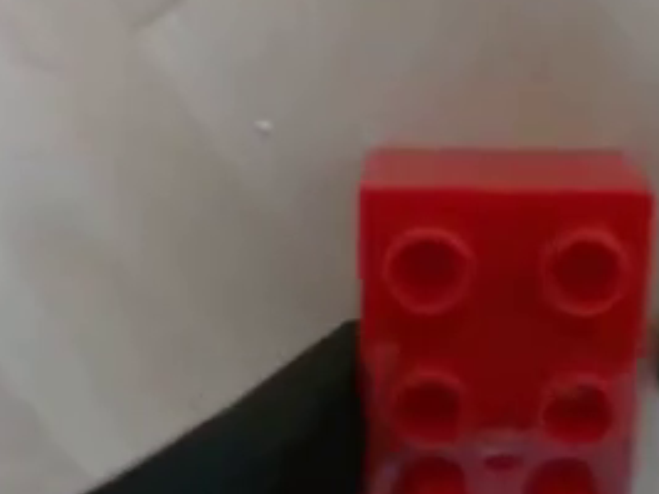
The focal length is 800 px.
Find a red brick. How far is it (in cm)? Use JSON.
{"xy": [502, 381], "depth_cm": 8.5}
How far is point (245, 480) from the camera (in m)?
0.064
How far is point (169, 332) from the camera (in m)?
0.106
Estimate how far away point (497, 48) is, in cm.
9.3
